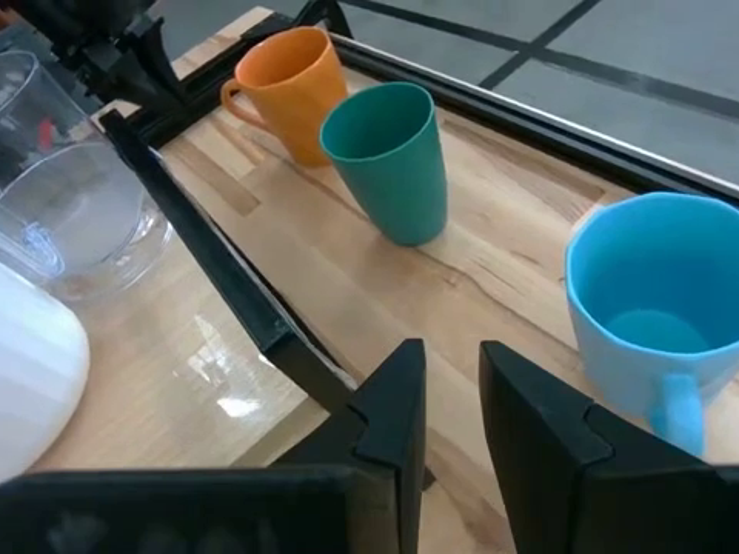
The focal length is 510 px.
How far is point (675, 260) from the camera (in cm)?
25.8
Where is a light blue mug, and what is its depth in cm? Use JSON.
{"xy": [676, 270], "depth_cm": 26.2}
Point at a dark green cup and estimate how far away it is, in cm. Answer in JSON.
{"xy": [379, 133], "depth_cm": 36.7}
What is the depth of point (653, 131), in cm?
153.1
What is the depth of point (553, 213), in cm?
37.2
